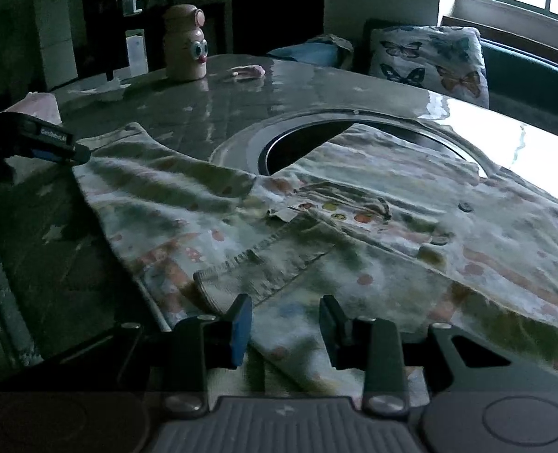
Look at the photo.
> Give the pixel coordinates of a round turntable. Not visible? Then just say 'none'.
(x=238, y=140)
> The large round worktop at (x=539, y=140) closer than 20cm to the lens? (Y/N)
Not visible? Then just say 'none'.
N
> Give a pixel on a butterfly-print cushion, and its distance along the optical axis in centimetres. Not visible? Then just say 'none'.
(x=428, y=59), 143cm
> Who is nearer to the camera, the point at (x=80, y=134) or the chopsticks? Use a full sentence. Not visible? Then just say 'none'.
none
